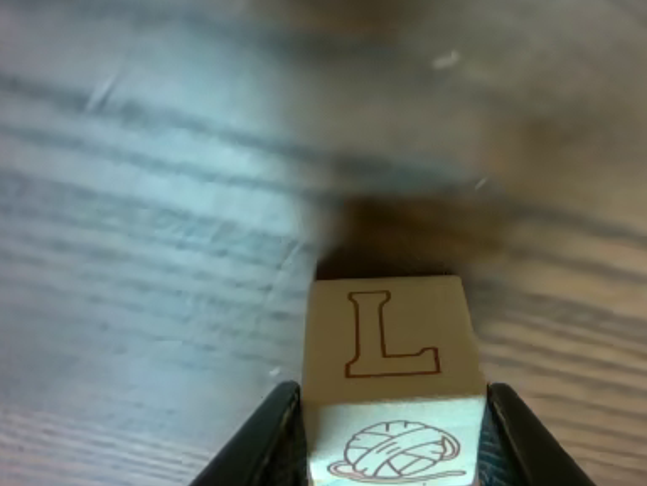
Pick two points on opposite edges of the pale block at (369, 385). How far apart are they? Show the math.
Actual span ≈ 3.1 cm
Opposite edges: (301, 388), (485, 380)
Apparent span = sqrt((485 - 301)^2 + (388 - 380)^2) = 184 px
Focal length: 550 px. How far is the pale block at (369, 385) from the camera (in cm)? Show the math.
Distance = focal length * actual span / apparent span = 550 * 3.1 / 184 = 9.3 cm
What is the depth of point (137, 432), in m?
0.143
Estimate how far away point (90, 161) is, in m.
0.095
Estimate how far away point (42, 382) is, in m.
0.130
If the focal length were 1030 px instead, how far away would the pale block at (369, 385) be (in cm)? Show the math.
Distance = focal length * actual span / apparent span = 1030 * 3.1 / 184 = 17.4 cm
